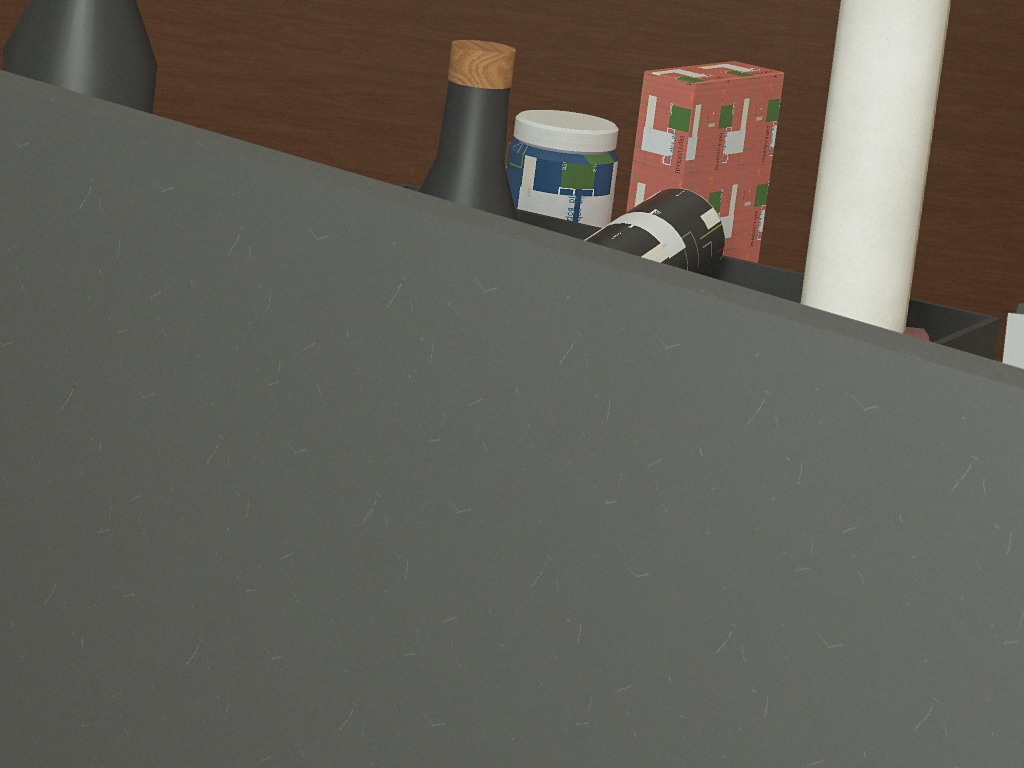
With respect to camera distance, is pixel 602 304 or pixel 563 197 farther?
pixel 563 197

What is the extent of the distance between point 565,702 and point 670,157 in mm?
976

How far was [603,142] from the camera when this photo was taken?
6.806ft

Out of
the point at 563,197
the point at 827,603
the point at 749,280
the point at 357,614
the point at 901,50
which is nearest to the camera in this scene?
the point at 827,603

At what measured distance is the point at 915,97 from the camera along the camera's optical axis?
1479mm

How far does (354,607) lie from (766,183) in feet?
3.30

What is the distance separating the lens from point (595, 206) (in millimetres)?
2080

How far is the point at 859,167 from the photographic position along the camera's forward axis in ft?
4.87

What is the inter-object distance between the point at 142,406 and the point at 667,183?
881 millimetres

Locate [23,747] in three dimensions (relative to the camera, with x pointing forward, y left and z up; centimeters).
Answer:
(118.8, 16.9, -12.6)

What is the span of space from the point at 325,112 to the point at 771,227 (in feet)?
2.08

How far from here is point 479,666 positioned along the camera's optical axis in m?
1.05

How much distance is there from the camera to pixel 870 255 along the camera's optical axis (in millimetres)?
1489

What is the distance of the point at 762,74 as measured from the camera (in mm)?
2013

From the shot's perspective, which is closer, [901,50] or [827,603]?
[827,603]

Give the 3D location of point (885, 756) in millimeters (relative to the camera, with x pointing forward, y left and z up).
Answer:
(952, -104, -103)

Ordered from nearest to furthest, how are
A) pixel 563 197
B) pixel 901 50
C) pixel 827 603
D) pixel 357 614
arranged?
pixel 827 603 → pixel 357 614 → pixel 901 50 → pixel 563 197

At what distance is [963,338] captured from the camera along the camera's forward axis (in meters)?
1.83

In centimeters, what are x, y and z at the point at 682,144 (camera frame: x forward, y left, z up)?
(196.6, -9.8, 13.7)

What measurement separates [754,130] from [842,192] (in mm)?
535

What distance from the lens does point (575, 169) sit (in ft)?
6.78

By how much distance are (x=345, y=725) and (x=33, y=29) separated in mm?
667

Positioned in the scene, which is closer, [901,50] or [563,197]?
[901,50]
